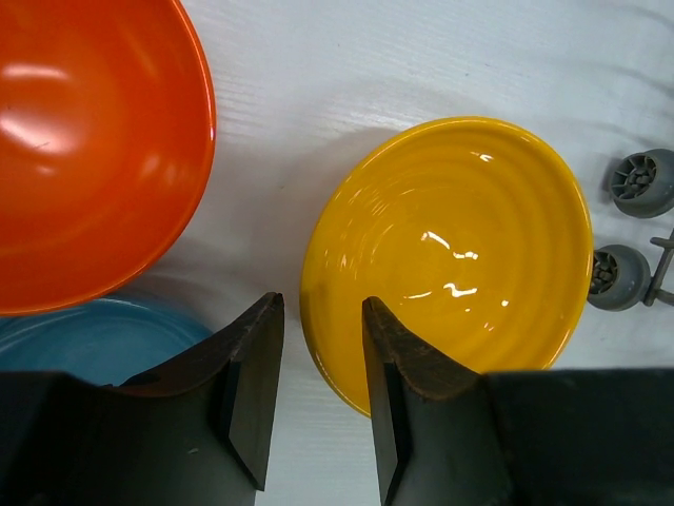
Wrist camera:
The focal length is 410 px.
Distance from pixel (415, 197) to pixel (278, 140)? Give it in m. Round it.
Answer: 0.06m
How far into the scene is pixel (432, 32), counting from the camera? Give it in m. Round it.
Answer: 0.18m
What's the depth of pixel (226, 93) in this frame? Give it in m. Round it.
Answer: 0.17m
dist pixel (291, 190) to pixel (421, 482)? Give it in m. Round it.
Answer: 0.14m
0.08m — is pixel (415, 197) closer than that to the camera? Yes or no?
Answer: No
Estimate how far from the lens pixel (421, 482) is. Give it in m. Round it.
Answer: 0.06m
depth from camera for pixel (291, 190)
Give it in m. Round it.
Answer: 0.18m
